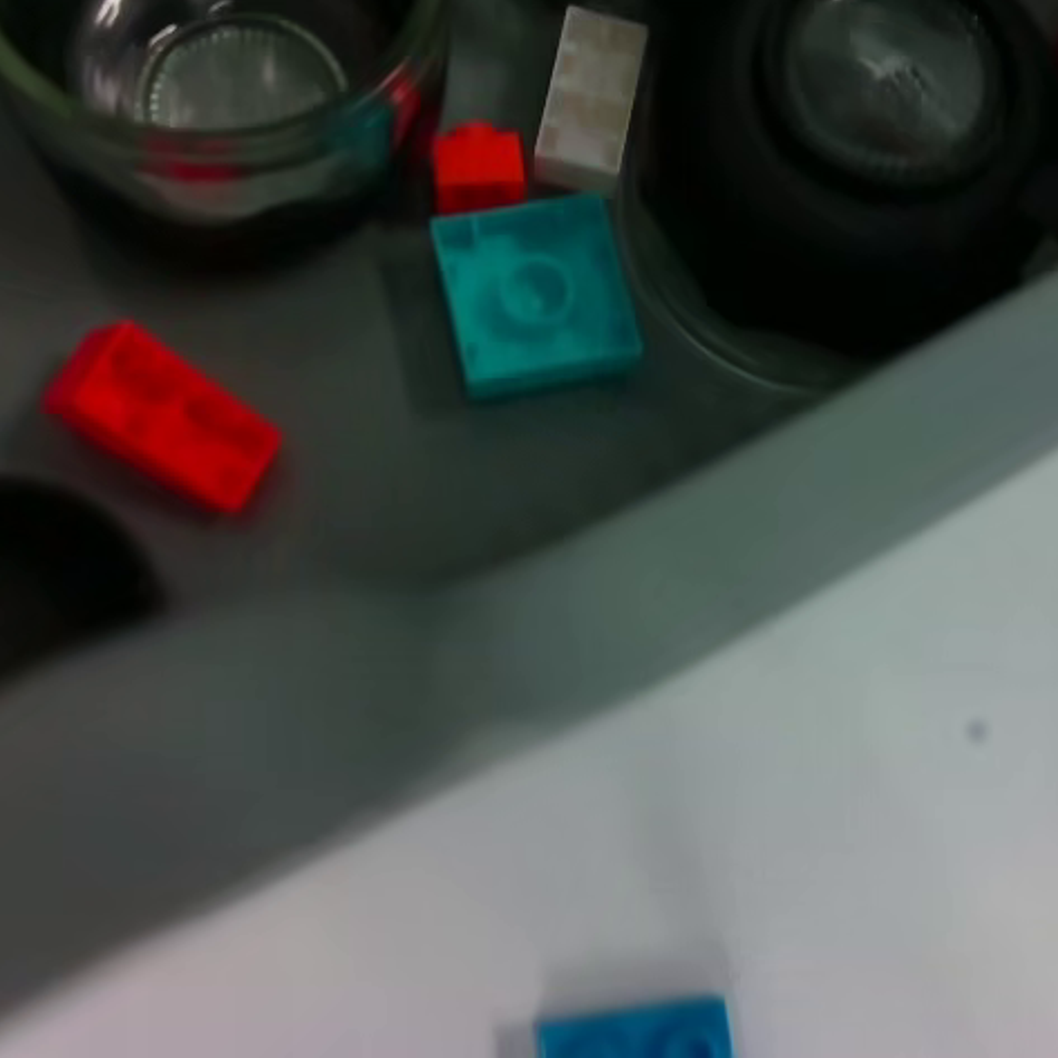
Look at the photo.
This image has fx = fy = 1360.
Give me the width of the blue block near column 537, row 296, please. 3.1 centimetres
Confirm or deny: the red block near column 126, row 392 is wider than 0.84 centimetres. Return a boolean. True
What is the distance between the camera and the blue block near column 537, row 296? 24.3 centimetres
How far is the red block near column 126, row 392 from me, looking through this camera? 22.3 centimetres
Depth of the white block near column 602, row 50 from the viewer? 25.2 centimetres
